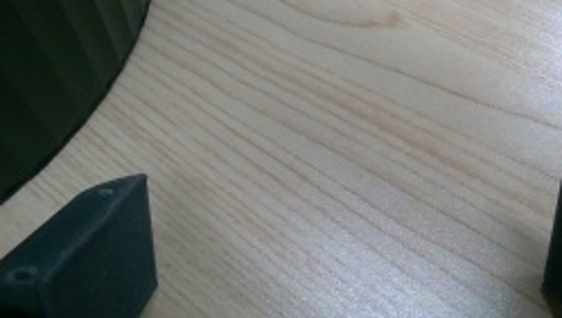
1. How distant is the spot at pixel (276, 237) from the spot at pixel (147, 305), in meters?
0.030
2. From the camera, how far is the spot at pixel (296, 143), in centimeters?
11.8
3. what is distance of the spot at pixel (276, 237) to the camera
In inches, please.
4.2
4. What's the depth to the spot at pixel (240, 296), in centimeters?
10.1
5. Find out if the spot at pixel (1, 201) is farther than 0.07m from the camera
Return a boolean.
True
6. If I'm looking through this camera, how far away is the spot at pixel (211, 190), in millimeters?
114
